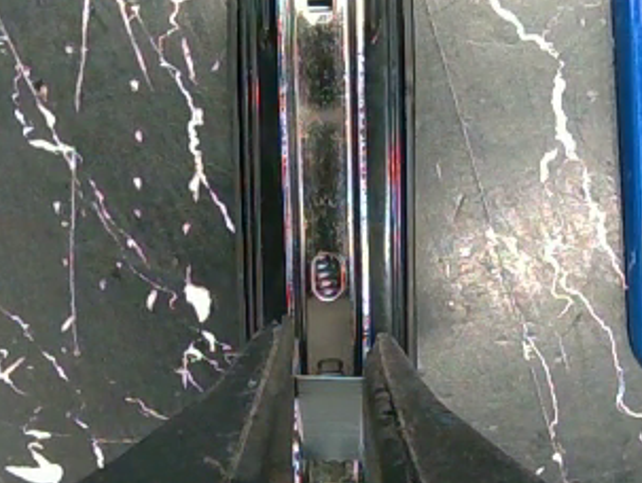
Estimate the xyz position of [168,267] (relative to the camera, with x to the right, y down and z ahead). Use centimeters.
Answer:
(-3.5, 0.6, 19.4)

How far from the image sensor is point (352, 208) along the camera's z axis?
155 millimetres

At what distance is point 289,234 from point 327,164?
15mm

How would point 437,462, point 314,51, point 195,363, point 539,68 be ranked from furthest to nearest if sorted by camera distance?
point 195,363 > point 539,68 > point 314,51 > point 437,462

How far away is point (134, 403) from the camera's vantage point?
0.667 feet

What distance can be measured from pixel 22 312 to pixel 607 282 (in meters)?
0.138

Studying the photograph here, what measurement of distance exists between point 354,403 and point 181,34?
8.7cm

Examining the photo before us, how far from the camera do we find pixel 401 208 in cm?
17.7

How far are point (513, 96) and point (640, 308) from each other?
5.6 cm

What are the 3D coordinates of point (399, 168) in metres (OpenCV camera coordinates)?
(0.017, -0.015, 0.175)

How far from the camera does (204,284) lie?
19.5 cm

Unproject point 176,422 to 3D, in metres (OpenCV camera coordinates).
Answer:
(-0.017, 0.021, 0.098)

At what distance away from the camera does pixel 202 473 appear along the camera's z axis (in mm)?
82

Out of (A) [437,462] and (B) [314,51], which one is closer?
(A) [437,462]

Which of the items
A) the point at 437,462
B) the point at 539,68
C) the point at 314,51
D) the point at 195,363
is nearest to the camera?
the point at 437,462

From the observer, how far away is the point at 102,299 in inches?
7.74

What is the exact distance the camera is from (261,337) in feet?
0.443

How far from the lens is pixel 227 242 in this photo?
0.630ft

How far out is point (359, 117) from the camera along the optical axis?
152 mm

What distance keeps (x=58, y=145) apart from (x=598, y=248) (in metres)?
0.125

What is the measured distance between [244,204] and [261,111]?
0.083 ft

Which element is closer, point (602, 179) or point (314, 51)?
point (314, 51)
